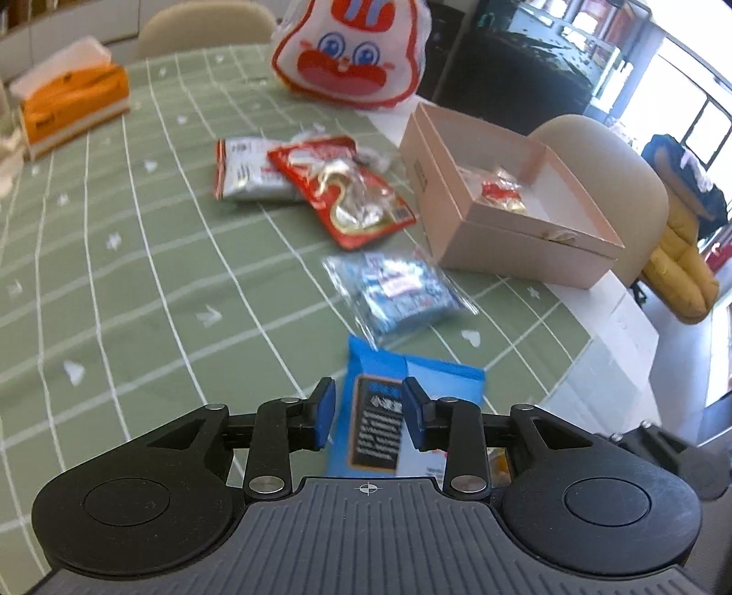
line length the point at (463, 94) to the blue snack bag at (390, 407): 244.3cm
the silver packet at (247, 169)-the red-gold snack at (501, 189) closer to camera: the silver packet
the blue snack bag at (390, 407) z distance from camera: 17.7cm
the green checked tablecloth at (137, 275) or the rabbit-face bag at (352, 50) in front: the green checked tablecloth
